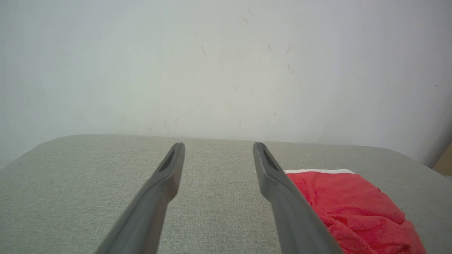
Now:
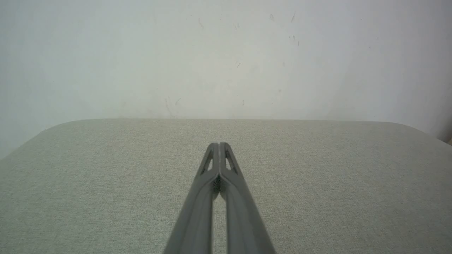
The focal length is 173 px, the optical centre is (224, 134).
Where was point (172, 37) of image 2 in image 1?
[175, 60]
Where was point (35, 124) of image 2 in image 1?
[29, 136]
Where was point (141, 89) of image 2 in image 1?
[141, 106]
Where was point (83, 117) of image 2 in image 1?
[80, 131]
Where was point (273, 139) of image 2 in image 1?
hidden
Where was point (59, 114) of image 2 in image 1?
[56, 126]
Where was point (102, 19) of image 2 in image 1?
[110, 40]
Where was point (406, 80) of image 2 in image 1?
[391, 108]
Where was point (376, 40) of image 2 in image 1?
[364, 72]
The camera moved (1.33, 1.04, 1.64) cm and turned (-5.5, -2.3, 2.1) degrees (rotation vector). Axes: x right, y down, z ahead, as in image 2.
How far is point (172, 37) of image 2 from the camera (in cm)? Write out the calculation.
Same point in image 1: (175, 60)
Lens distortion: small
Corrected for the turn = (175, 60) rotated by (5.5, 2.3, -2.1) degrees = (177, 42)
Shift in x = 177 - 172 = 5 px, too small to triangulate
Depth: about 51.2 cm
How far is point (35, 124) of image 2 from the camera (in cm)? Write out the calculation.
Same point in image 1: (29, 136)
Lens distortion: too large to triangulate
Depth: about 62.5 cm
